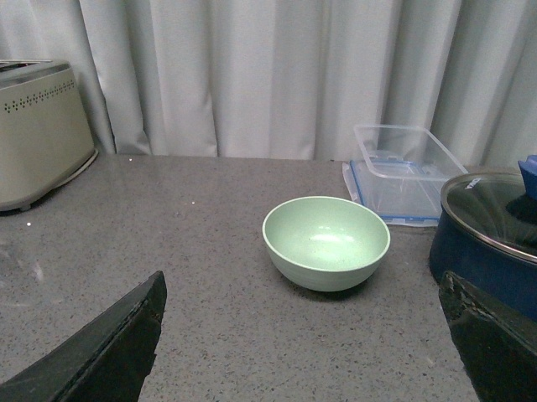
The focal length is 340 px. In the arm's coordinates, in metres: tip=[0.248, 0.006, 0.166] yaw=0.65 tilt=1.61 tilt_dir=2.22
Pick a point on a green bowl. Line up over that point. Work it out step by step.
Green bowl: at (326, 242)
Where the gripper would land: below the image
Gap right in the image ≈ 0.059 m
Gap up in the image ≈ 0.269 m
Image right, in the arm's axes = (cos(yaw), sin(yaw)) = (cos(0.65), sin(0.65)) = (0.796, 0.605)
Image up, in the arm's axes = (-sin(yaw), cos(yaw)) = (-0.605, 0.796)
Move = gap right × image right + gap up × image up = 0.059 × (0.796, 0.605) + 0.269 × (-0.605, 0.796) = (-0.116, 0.250) m
Target = tip + move = (0.248, 0.006) + (-0.116, 0.250) = (0.132, 0.256) m
Distance to move = √((-0.116)² + 0.250²) = 0.276 m
Lined up before the move (within 0.02 m)? 0.276 ≥ 0.02, so no
